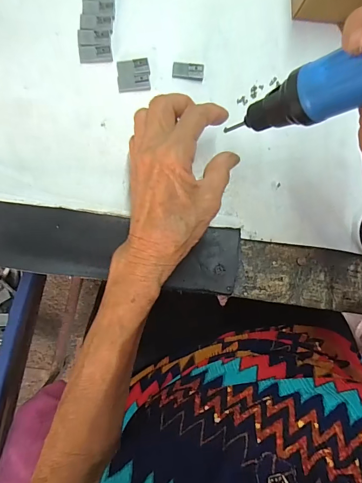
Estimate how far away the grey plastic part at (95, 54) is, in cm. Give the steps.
Edge pixels: (78, 54), (112, 54)
Actual span ~ 2.9 cm
Span in the image = 112 - 78 = 34 px
Focal length ~ 340 px
Distance from the camera = focal length * actual span / span in the image = 340 * 2.9 / 34 = 29.0 cm
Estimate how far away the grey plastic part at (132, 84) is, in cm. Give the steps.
Edge pixels: (117, 84), (150, 82)
Actual span ~ 2.8 cm
Span in the image = sqrt((150 - 117)**2 + (84 - 82)**2) = 33 px
Distance from the camera = focal length * actual span / span in the image = 340 * 2.8 / 33 = 28.8 cm
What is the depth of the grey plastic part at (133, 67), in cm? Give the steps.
Edge pixels: (117, 69), (149, 66)
Actual span ~ 2.8 cm
Span in the image = sqrt((149 - 117)**2 + (69 - 66)**2) = 32 px
Distance from the camera = focal length * actual span / span in the image = 340 * 2.8 / 32 = 29.7 cm
